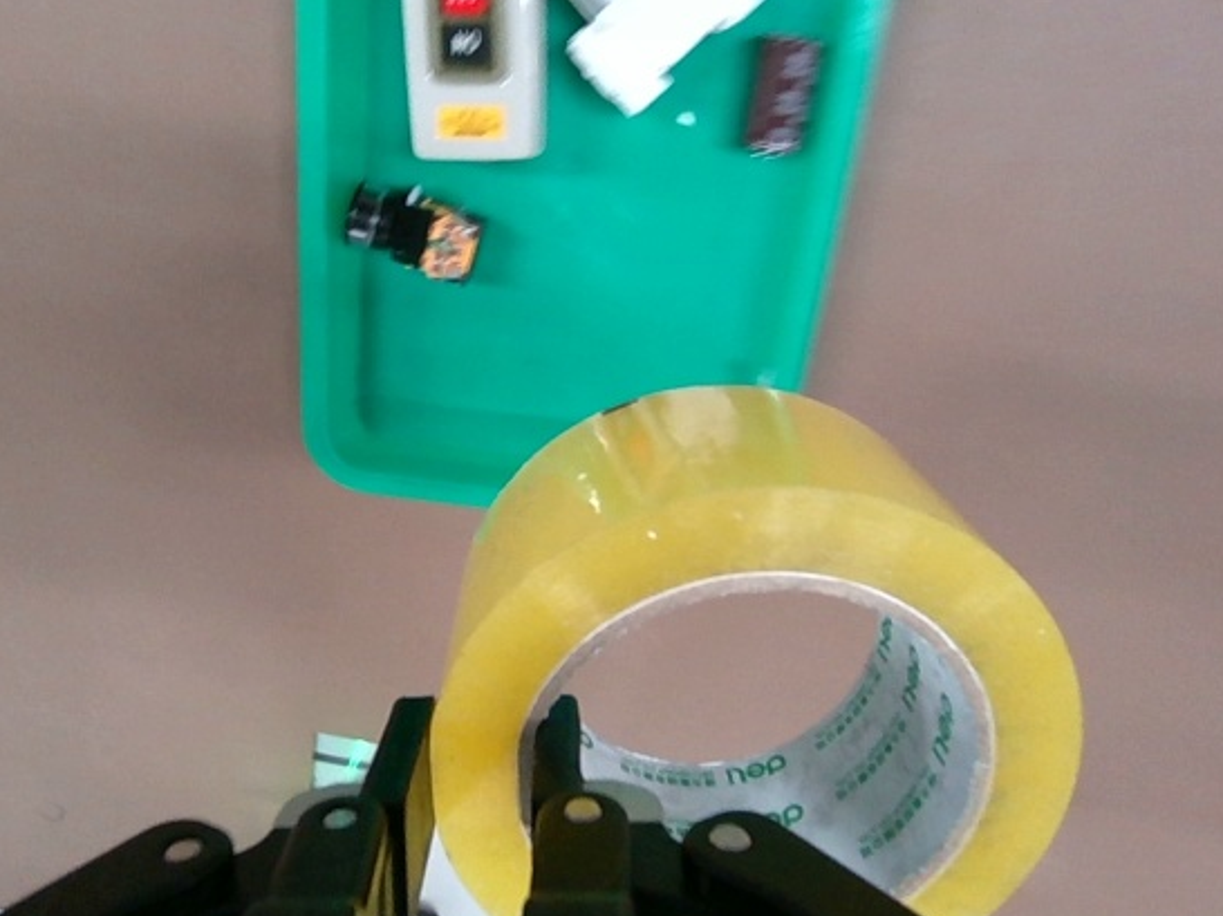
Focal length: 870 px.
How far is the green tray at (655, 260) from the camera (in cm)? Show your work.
Physical span ≈ 26.3 cm
Edge pixels: (301, 187), (847, 187)
Span in pixels = 847 - 301 = 546 px
Distance = focal length · physical span / span in pixels = 870 · 26.3 / 546 = 41.9 cm
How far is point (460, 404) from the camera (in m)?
0.50
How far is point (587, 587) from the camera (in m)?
0.14
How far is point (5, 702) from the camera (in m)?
0.63
